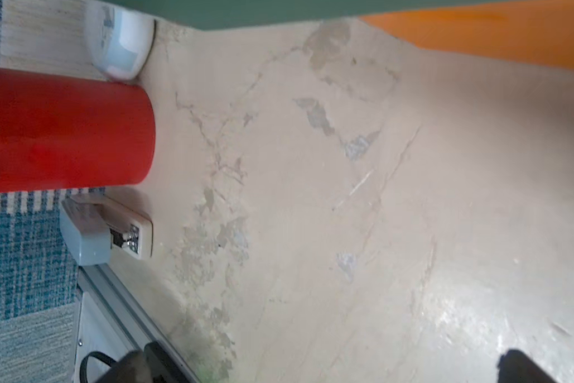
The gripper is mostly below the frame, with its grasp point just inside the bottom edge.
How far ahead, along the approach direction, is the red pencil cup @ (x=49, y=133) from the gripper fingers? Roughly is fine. Along the gripper's pointing direction, the red pencil cup @ (x=49, y=133) lies ahead of the fingertips by 24 cm.
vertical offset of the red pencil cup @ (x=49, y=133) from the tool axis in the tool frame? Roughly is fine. The up/down offset of the red pencil cup @ (x=49, y=133) from the tool axis, in the gripper's frame, is 4 cm down.
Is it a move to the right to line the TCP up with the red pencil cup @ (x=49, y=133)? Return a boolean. False
